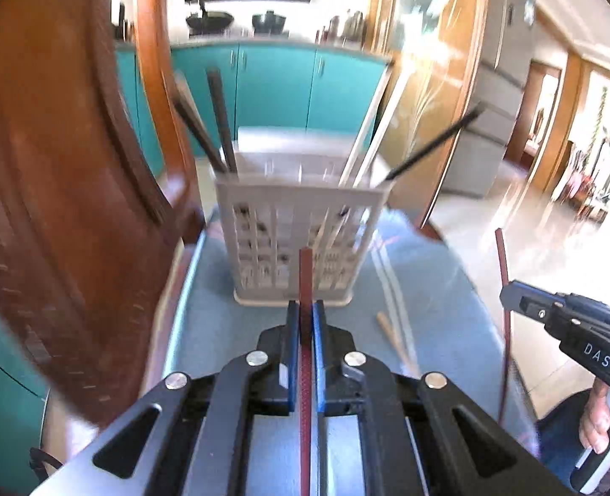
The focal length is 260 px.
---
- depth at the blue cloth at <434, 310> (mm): 293
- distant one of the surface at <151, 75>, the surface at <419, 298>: surface at <419, 298>
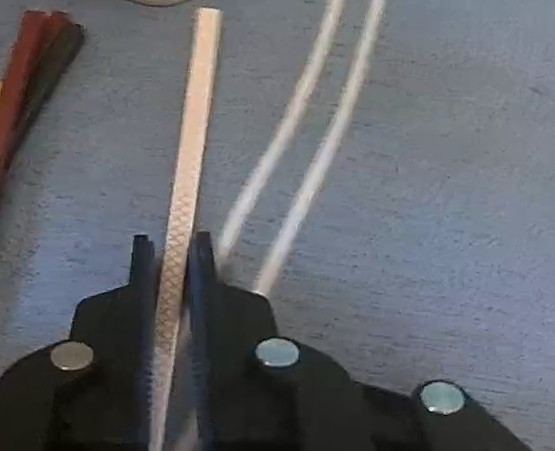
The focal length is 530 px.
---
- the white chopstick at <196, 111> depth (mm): 143
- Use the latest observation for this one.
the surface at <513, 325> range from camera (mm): 133
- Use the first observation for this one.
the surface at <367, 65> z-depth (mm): 1194
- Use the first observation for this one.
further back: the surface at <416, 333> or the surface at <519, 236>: surface at <519, 236>
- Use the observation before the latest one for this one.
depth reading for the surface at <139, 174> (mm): 185
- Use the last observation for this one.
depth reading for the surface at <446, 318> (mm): 133
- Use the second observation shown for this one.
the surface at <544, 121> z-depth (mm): 152
